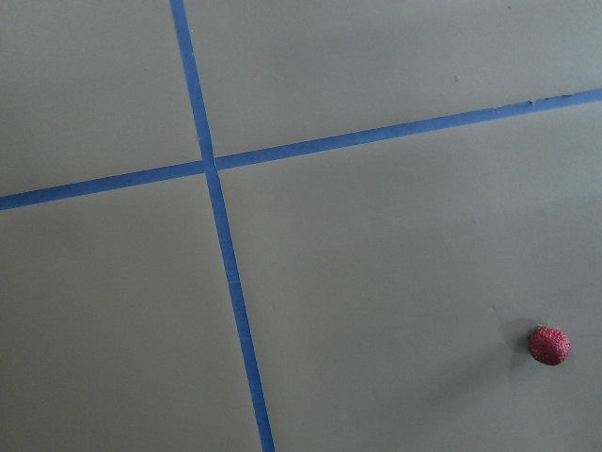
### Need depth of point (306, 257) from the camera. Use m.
Roughly 0.348 meters.

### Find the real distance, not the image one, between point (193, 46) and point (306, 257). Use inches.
Roughly 7.2 inches.

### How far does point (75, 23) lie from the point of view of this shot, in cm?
Roughly 32.1 centimeters.

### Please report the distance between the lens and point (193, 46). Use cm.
Roughly 33.0 centimeters.

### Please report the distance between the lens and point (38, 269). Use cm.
Roughly 33.0 centimeters.

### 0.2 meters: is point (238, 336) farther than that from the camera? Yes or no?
Yes.

